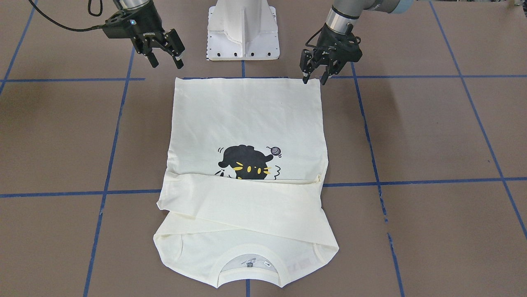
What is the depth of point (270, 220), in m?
0.79
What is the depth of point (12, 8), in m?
1.07
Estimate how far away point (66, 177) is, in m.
0.82
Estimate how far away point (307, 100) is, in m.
0.97
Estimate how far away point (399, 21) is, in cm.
115.0
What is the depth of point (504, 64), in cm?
108.1
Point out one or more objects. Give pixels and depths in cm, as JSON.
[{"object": "cream long-sleeve cat shirt", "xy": [243, 200], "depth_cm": 81.2}]
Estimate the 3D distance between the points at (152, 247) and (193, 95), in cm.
49.1
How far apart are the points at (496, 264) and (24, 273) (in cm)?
124.5
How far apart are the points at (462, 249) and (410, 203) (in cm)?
17.3
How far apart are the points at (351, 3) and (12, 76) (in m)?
1.10
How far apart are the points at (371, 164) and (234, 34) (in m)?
0.66
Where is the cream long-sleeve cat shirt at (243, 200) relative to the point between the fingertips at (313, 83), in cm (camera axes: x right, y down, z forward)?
-21.0, 35.1, -6.6
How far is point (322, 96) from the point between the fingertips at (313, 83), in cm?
11.2
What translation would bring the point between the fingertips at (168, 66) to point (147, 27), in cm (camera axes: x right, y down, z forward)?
-1.3, -6.1, -11.3
